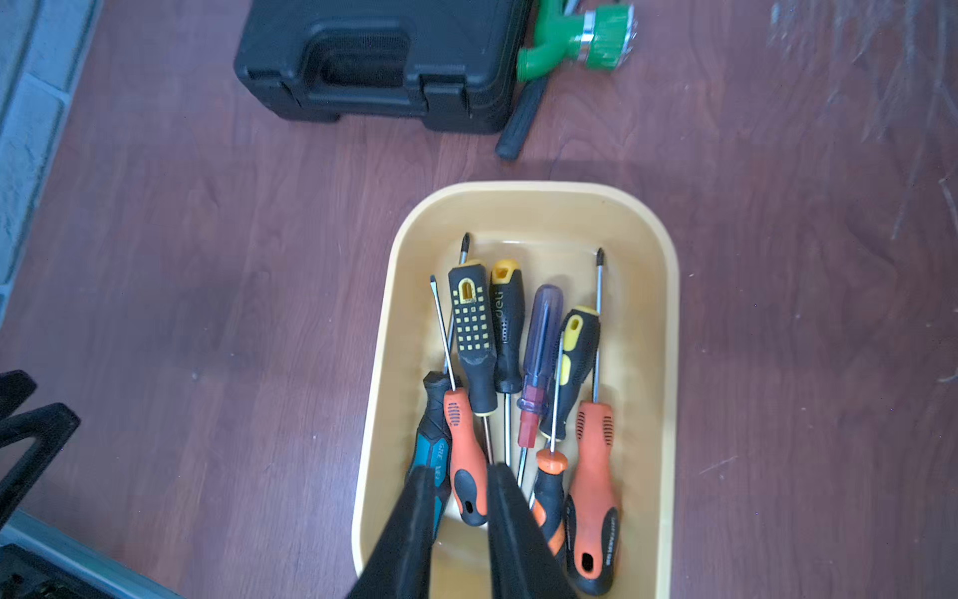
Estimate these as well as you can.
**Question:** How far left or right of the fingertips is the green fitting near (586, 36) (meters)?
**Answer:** Right: 0.089 meters

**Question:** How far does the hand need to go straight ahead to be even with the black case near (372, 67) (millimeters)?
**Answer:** 277 millimeters

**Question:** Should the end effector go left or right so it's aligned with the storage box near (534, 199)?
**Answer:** Right

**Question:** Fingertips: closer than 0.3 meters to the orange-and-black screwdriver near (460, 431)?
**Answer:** Yes

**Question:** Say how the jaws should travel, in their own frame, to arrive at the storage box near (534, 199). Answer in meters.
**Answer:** Right: 0.042 meters, up: 0.044 meters and forward: 0.151 meters

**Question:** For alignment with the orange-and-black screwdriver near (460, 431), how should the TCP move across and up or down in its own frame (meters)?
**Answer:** Left: 0.004 meters and down: 0.088 meters

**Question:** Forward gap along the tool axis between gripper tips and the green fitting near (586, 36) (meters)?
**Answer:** 0.242 meters

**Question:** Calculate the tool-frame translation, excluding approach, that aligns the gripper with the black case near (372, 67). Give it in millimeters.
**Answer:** Left: 81 millimeters and up: 123 millimeters

